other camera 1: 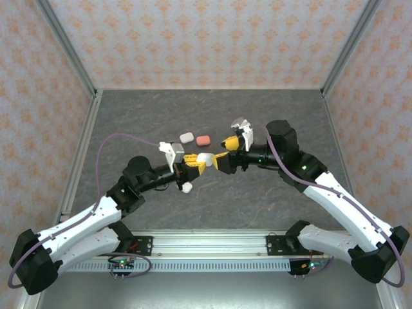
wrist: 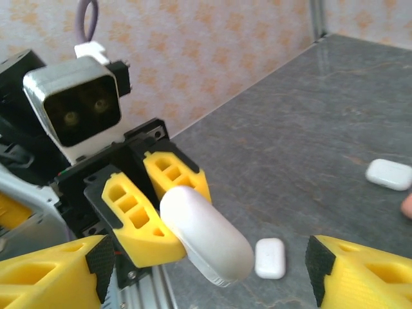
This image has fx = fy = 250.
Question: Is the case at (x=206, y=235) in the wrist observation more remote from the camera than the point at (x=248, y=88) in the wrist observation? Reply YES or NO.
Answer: NO

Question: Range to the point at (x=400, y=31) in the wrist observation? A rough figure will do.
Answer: Estimated at 594 mm.

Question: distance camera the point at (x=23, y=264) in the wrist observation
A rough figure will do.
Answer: Somewhere near 69 mm.

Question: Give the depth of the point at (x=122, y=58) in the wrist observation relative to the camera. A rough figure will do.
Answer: Its depth is about 639 mm.

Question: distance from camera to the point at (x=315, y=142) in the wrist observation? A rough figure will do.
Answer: The camera is 505 mm from the point at (x=315, y=142) in the wrist observation.

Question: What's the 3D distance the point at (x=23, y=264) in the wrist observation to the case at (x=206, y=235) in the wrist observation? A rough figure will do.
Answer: Somewhere around 76 mm.

